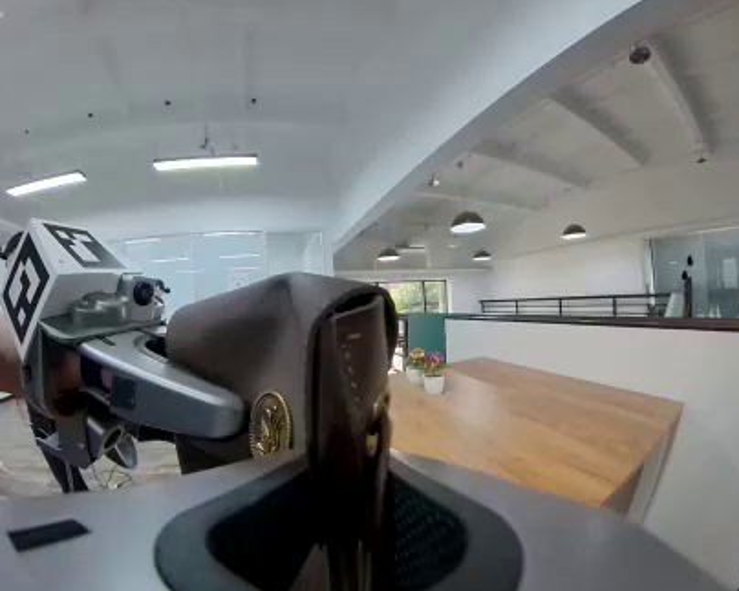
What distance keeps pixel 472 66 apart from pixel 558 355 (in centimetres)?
171.9

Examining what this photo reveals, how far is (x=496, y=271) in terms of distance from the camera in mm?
8127

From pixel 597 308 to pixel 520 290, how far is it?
223.2 cm

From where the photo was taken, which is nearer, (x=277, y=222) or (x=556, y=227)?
(x=277, y=222)

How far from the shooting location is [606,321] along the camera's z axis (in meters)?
0.88

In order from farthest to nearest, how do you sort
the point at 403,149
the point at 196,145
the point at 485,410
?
1. the point at 196,145
2. the point at 403,149
3. the point at 485,410

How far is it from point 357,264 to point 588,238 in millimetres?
5578

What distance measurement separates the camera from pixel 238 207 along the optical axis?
393.7 cm

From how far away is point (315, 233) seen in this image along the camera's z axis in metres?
4.58

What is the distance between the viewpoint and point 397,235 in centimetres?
681.7

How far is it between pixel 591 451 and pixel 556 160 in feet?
19.89

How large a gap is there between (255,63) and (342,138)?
1584 mm

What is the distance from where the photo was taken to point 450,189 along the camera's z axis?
5690mm

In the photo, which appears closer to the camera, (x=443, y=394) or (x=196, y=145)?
(x=443, y=394)

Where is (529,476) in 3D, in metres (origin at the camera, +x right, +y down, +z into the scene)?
(0.335, 0.367, 0.462)

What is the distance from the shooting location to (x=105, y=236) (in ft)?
10.80

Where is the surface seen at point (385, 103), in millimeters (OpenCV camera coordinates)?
(174, -1940, 2509)

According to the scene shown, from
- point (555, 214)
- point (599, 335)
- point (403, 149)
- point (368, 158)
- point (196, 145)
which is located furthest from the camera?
point (555, 214)

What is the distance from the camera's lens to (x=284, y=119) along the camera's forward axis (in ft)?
10.94

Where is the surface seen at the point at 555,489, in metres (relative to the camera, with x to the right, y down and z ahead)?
(0.366, 0.367, 0.409)

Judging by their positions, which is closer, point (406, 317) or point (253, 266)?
point (406, 317)

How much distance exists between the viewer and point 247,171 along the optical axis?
3920 millimetres

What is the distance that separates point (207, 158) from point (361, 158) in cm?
183.2
